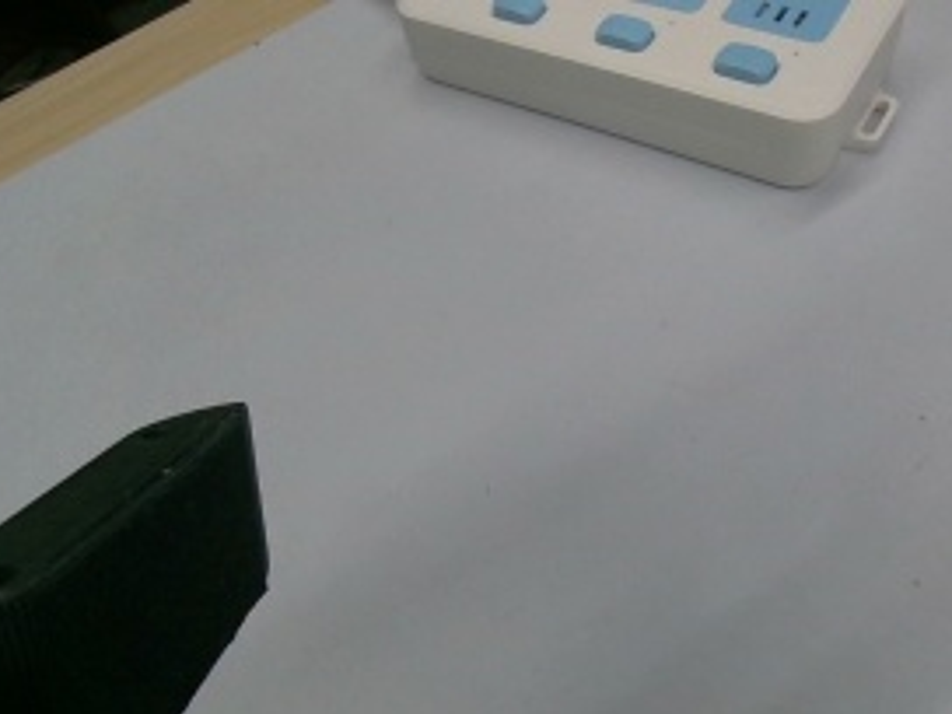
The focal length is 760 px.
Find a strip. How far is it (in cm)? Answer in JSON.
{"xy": [673, 68], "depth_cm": 23.4}
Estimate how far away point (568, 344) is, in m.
0.228
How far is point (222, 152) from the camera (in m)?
0.294
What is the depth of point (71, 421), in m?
0.244
